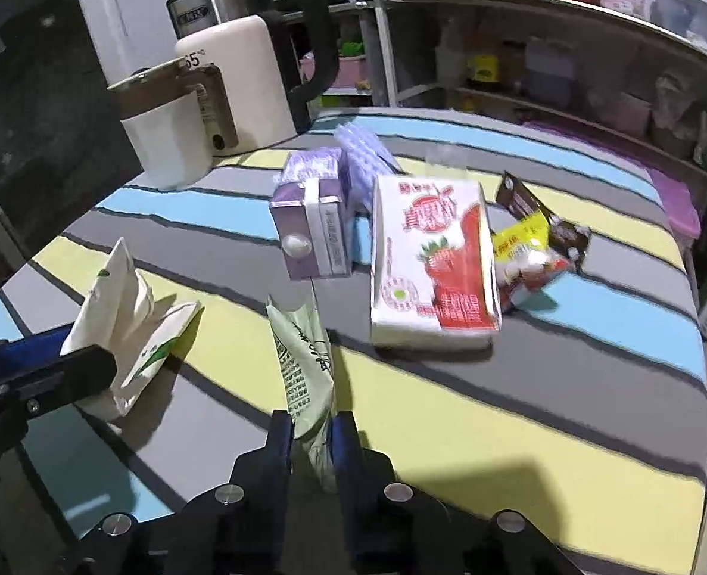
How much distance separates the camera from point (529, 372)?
150 millimetres
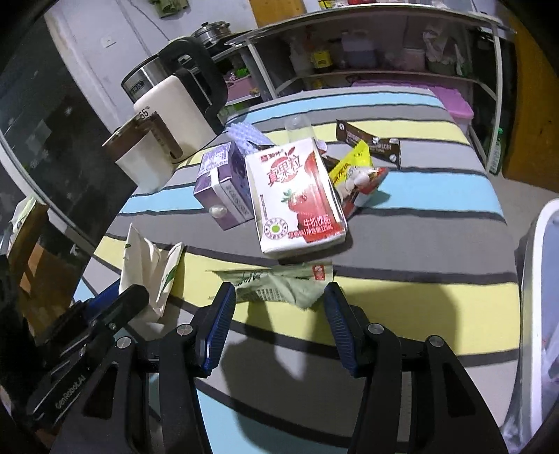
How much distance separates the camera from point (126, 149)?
267 millimetres
